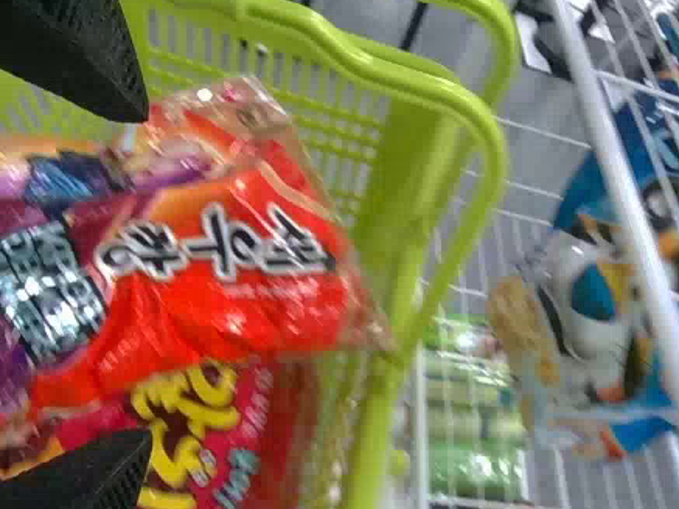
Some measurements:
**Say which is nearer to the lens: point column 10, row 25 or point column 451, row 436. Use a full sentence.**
Depth-wise, of point column 10, row 25 and point column 451, row 436, the nearer is point column 10, row 25.

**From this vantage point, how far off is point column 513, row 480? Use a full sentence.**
In this image, the depth of point column 513, row 480 is roughly 72.0 cm.

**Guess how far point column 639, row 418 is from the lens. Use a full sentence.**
Seen from the camera, point column 639, row 418 lies at a depth of 43.1 cm.

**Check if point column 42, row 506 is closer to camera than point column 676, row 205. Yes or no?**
yes

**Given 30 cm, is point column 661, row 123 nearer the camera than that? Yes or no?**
no

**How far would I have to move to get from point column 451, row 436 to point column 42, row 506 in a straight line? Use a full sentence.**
The vector from point column 451, row 436 to point column 42, row 506 has a length of 66.0 cm.

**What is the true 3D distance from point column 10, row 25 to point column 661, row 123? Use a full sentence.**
Point column 10, row 25 and point column 661, row 123 are 46.0 cm apart.

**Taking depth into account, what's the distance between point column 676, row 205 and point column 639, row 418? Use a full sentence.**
distance from point column 676, row 205 to point column 639, row 418 is roughly 16.0 cm

